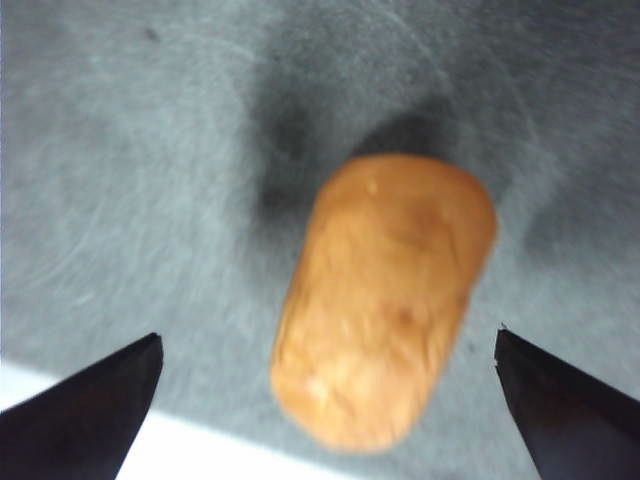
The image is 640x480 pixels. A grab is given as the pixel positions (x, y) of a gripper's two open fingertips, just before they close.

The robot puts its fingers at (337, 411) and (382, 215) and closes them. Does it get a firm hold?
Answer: No

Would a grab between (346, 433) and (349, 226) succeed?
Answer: No

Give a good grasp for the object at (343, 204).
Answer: [[265, 230], [479, 326]]

